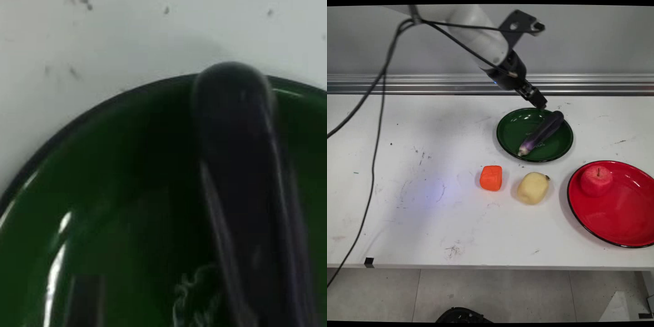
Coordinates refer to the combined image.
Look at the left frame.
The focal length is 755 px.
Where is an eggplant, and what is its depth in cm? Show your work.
Position in the image: (248, 216)
Opposite edges: (216, 250), (303, 231)
Size in the image = √((303 − 216)² + (250 − 231)²) = 89 px
Physical size ≈ 3.5 cm
Depth = focal length × physical size / size in the image = 755 × 3.5 / 89 = 29.7 cm
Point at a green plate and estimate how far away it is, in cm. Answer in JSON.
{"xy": [110, 227], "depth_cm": 33.7}
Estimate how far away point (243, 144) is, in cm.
30.0
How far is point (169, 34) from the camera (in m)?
0.38
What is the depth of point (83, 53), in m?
0.37
